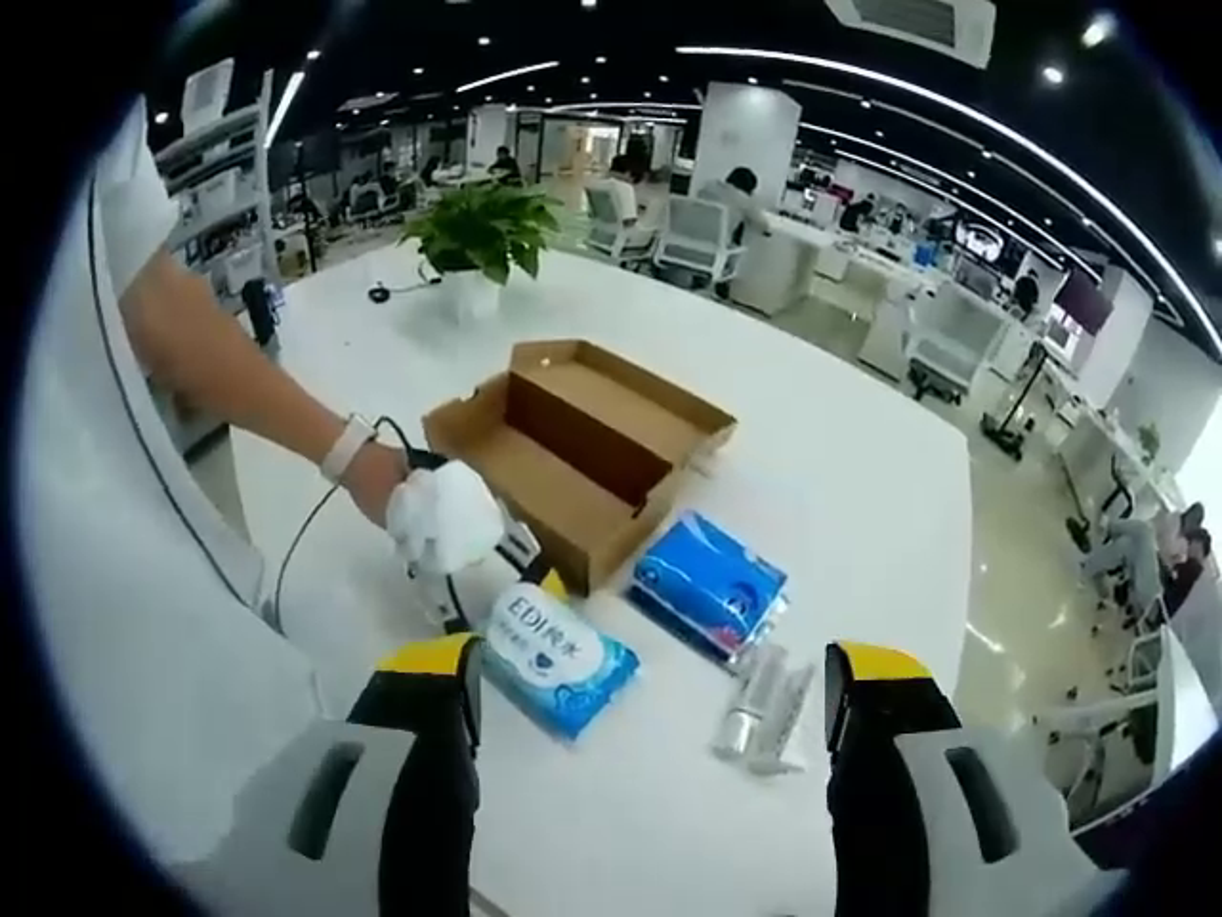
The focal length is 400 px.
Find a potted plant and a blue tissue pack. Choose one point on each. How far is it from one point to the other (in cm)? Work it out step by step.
Potted plant: pixel (489, 228), depth ≈ 69.1 cm
Blue tissue pack: pixel (715, 593), depth ≈ 36.7 cm
Difference across the image ≈ 72.3 cm
Depth difference = 69.1 - 36.7 = 32.4 cm
Straight-line distance = √(difference across the image² + depth difference²) = √(72.3² + 32.4²) = 79.2 cm
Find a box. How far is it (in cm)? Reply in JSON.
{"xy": [579, 438], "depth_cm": 51.4}
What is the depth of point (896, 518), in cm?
54.5
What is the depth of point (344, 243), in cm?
375.0
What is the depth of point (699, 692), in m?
0.351
